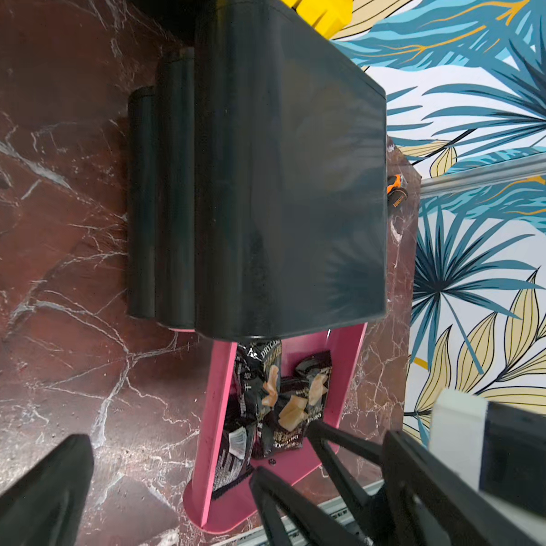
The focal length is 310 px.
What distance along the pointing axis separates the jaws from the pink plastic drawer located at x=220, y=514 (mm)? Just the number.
67
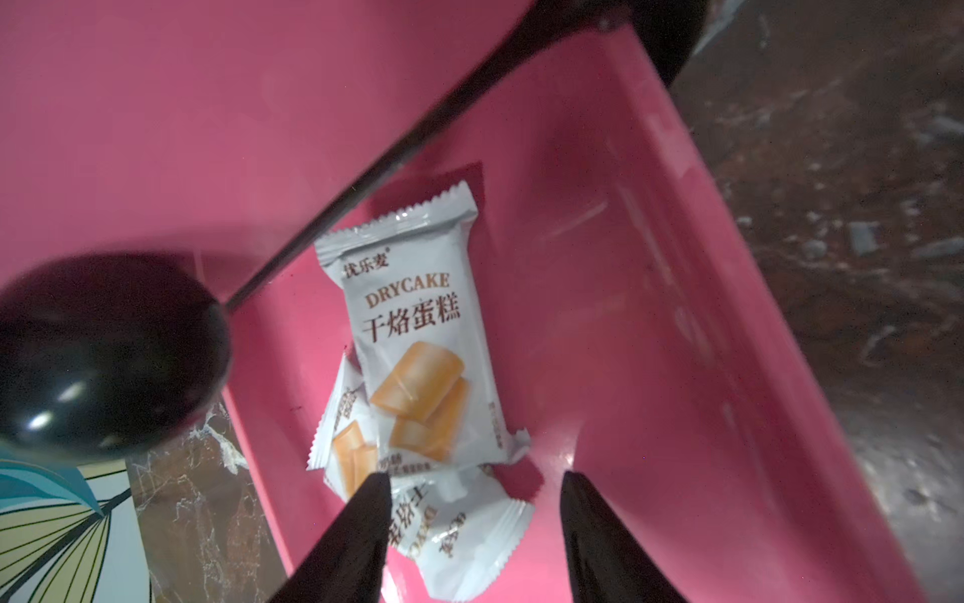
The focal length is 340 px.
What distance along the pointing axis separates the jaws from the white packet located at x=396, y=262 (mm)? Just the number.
33
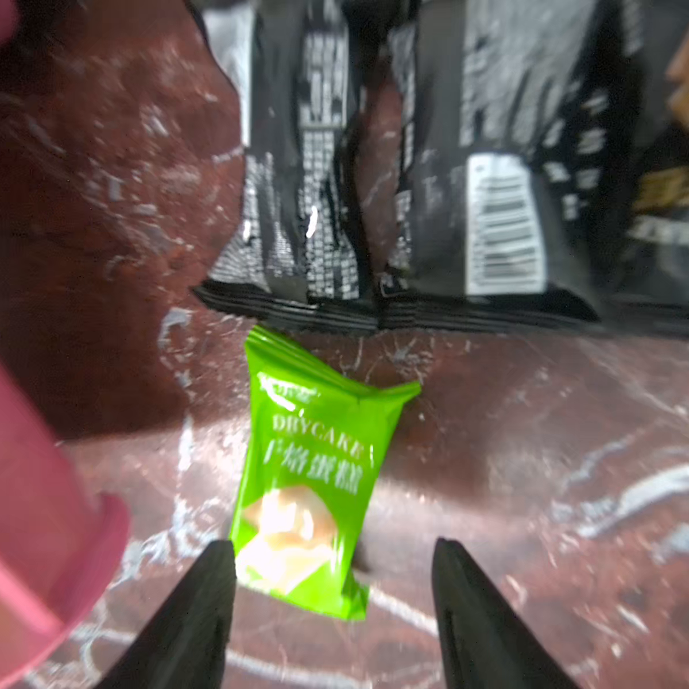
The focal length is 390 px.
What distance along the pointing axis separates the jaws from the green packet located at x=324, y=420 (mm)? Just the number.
24
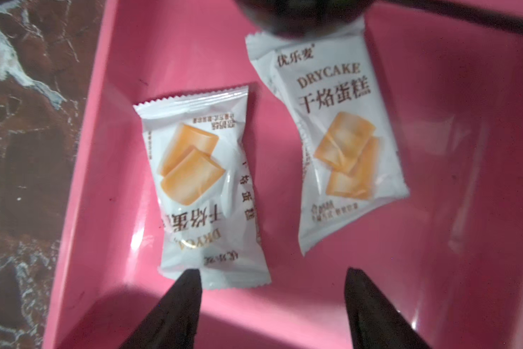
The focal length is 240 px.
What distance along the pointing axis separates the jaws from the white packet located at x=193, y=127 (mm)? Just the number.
39
